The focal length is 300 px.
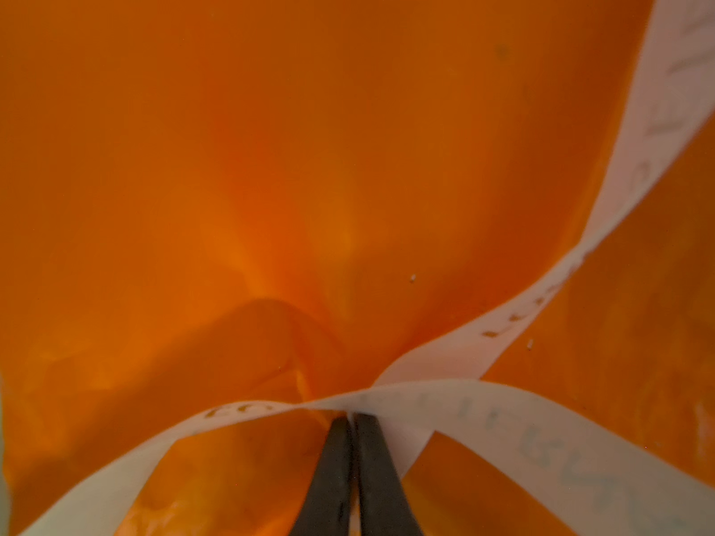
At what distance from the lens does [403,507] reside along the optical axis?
6.2 cm

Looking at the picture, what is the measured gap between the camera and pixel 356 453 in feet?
0.277

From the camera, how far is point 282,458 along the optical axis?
0.117 metres

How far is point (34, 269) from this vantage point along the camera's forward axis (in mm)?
78

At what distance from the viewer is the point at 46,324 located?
0.273ft

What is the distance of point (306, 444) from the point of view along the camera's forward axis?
0.116m

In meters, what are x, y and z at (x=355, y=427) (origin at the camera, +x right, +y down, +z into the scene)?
(-0.001, 0.045, 0.092)

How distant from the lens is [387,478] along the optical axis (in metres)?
0.069

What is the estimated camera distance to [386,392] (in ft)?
0.339

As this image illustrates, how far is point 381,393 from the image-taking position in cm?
10.3
